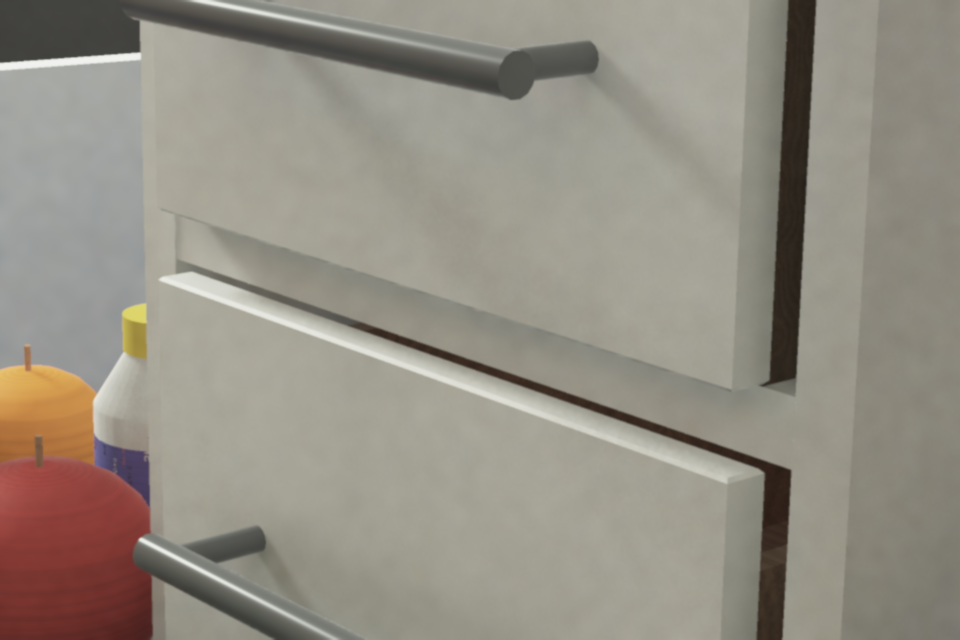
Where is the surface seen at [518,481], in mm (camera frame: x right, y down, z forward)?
(9, 40, 582)

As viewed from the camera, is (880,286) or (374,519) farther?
(374,519)

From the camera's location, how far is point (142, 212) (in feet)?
4.181

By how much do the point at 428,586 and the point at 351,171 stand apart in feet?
0.360

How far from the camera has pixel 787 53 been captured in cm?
51.2

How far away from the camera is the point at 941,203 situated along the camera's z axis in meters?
0.514

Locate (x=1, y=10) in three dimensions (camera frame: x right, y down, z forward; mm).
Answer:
(-677, -438, 3356)

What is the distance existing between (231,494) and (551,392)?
150 millimetres

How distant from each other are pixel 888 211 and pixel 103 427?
398 millimetres

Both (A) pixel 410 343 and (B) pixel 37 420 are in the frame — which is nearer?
(A) pixel 410 343

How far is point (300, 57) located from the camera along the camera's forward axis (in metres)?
0.623

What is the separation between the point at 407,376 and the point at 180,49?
12.5 centimetres

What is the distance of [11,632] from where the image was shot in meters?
0.737

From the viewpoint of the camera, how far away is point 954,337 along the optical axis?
0.527 meters

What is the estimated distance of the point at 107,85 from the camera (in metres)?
1.246

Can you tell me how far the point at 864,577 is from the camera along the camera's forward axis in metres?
0.524

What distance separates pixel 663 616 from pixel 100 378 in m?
0.776

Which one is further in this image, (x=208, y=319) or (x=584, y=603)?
(x=208, y=319)

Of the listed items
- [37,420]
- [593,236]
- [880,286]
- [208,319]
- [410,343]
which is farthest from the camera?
[37,420]

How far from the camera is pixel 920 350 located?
0.520 m

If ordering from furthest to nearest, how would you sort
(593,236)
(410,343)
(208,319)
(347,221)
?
(410,343) → (208,319) → (347,221) → (593,236)

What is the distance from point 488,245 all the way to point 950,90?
124 mm

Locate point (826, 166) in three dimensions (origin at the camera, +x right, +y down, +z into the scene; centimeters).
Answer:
(7.4, -3.3, 50.4)
